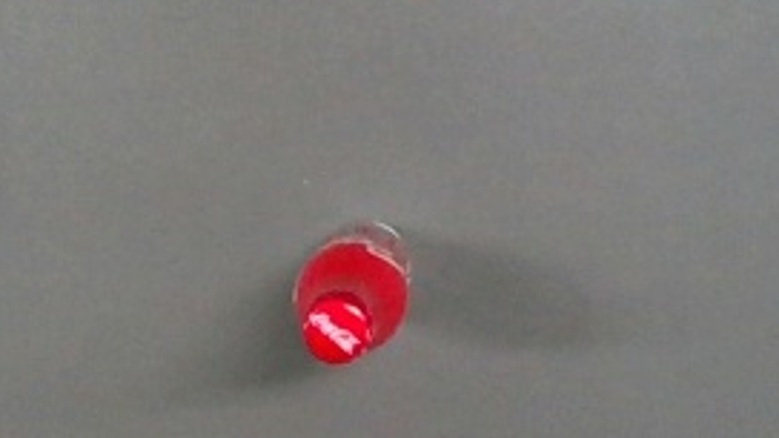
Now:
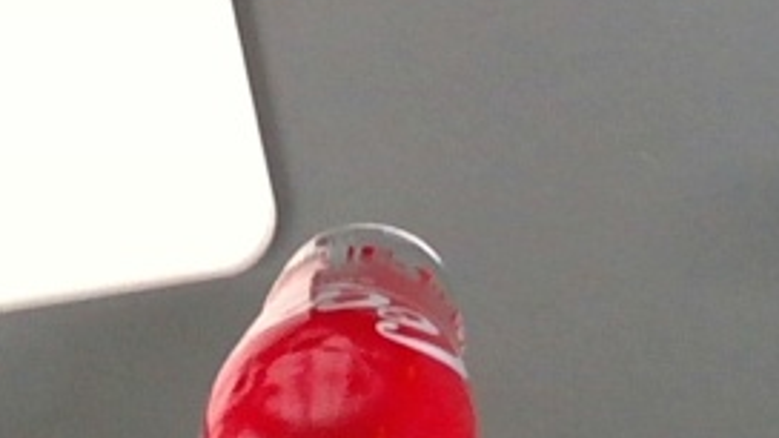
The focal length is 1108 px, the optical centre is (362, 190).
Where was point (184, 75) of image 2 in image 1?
out of view
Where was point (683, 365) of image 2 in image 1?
[331, 381]
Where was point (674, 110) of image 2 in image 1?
[330, 137]
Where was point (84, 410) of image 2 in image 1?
out of view
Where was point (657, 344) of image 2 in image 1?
[308, 360]
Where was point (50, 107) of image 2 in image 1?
out of view
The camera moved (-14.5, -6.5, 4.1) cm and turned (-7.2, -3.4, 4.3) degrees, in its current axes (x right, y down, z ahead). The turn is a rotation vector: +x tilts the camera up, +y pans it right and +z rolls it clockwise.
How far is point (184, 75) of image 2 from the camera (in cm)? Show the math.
In image 1: out of view, so can't triangulate
Estimated depth ≈ 57.4 cm
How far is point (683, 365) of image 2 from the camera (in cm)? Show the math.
In image 1: (331, 381)
Lens distortion: small
Without the rotation = (331, 381) rotated by (7.2, 3.4, -4.3) degrees = (406, 239)
Disparity in x = 406 - 683 = -277 px
Pixels from centre = 406 - 362 = 44 px
Depth = (focal length * move right - pixels from centre * move ahead) / disparity = (1108 * (-14.5) - 44 * 4.1) / (-277) = (-16066 - 180.4) / (-277) = -16246.4 / (-277) = 58.7 cm
